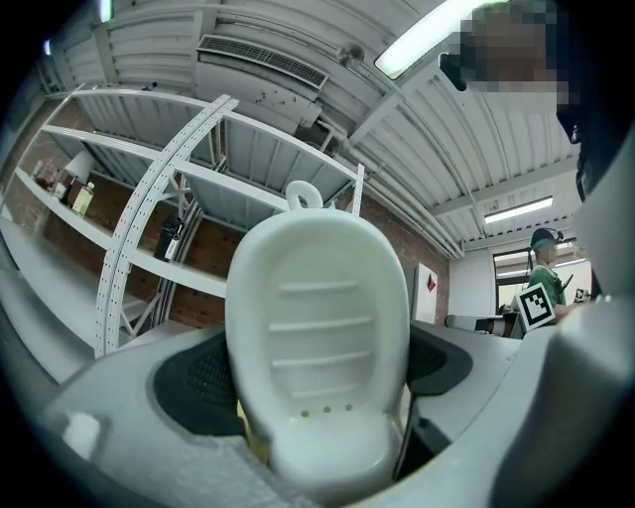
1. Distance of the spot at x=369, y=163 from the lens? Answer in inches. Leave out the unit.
54.6
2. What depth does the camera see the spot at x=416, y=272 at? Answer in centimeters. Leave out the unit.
117.6
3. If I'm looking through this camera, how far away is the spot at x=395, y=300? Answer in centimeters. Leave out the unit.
7.7
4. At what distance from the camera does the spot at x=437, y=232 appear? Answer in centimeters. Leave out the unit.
224.2
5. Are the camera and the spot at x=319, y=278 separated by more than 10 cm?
No.
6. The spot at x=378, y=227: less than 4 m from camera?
Yes.
